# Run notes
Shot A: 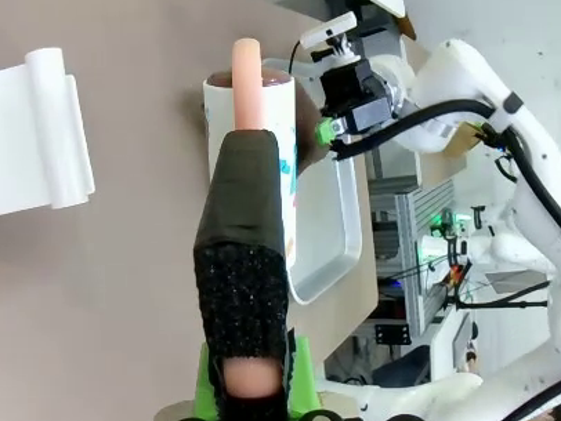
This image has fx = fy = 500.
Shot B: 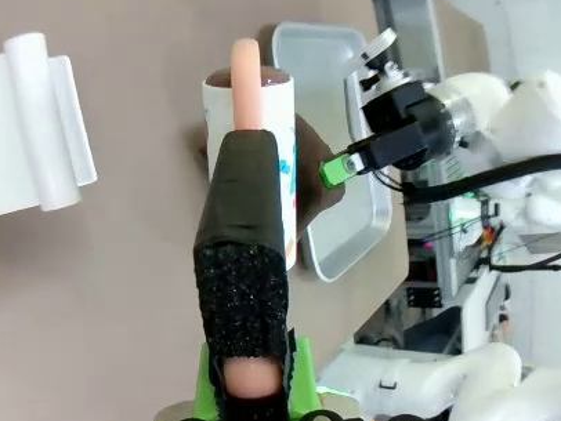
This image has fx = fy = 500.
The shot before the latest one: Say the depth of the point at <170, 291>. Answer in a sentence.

The depth is 20.3 in.

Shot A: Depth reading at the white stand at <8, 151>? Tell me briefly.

Close to 12.3 in.

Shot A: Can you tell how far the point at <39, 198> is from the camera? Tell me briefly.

Roughly 12.5 in from the viewpoint.

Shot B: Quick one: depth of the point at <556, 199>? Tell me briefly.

72.9 in, roughly.

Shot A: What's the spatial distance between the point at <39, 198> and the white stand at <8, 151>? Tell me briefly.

Estimated: 1.6 in.

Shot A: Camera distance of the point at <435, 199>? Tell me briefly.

96.4 in or so.

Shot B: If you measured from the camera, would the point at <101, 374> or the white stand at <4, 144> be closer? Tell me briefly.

The white stand at <4, 144>, I think.

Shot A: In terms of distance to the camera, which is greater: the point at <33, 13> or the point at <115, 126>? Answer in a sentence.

It's the point at <115, 126>.

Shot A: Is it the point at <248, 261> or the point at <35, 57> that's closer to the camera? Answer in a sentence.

The point at <248, 261> is closer to the camera.

